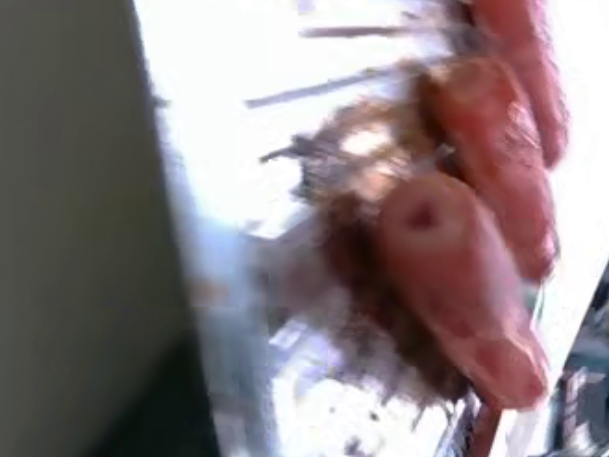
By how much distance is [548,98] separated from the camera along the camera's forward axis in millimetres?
196

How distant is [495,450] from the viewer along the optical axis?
15.8 cm

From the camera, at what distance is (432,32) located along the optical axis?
166 millimetres

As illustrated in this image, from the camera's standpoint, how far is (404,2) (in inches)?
6.06

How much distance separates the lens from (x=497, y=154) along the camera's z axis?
15.2 cm

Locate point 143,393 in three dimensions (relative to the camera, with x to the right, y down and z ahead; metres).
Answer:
(-0.015, 0.016, 0.072)

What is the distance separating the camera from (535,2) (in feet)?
0.624

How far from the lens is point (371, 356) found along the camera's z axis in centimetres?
11.6

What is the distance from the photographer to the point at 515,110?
15.5 cm

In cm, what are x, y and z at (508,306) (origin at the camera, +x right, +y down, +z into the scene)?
(3.6, 1.4, 12.6)

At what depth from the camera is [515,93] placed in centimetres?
15.8
